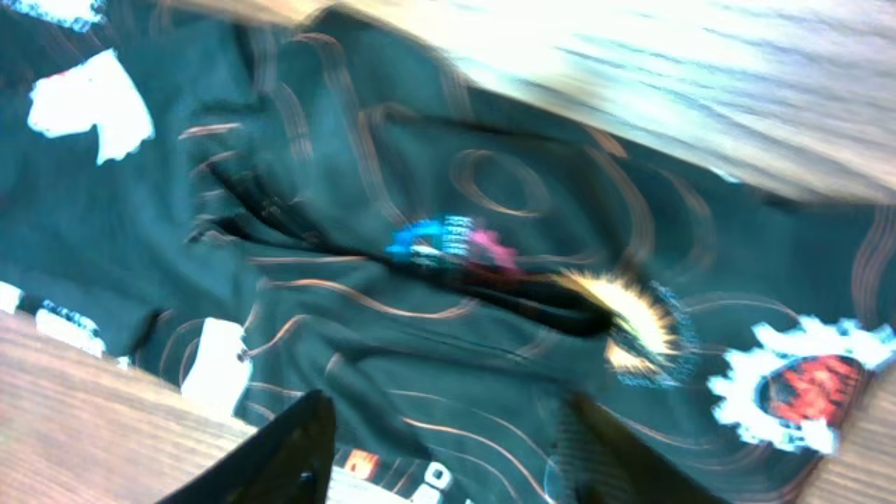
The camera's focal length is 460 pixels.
Seen from the wrist camera, the dark garment located at (244,221) is offset from the fingertips by 3 inches left.
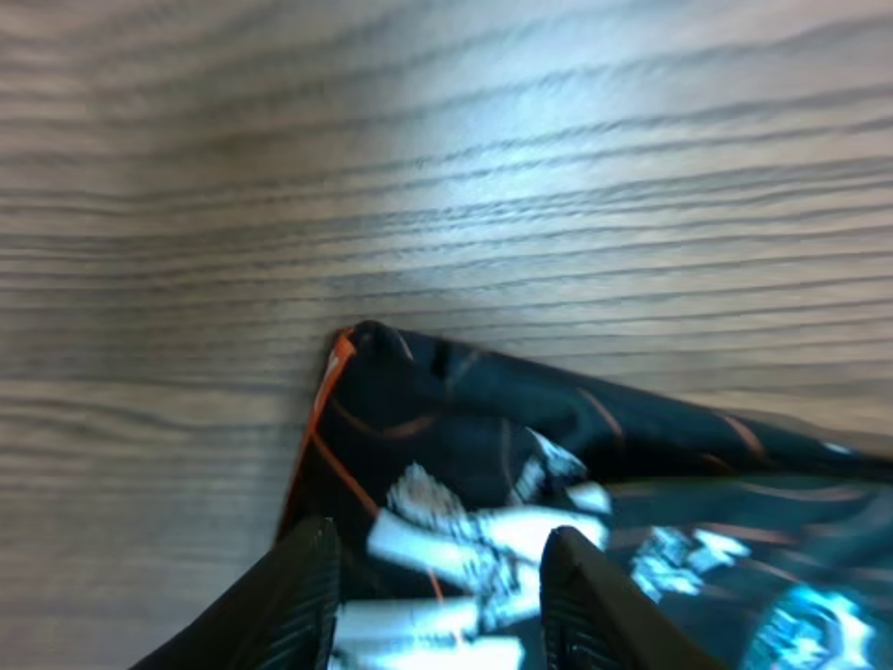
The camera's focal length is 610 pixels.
Seen from the wrist camera, the dark garment located at (825,559) is offset from the fingertips by 5 inches right.
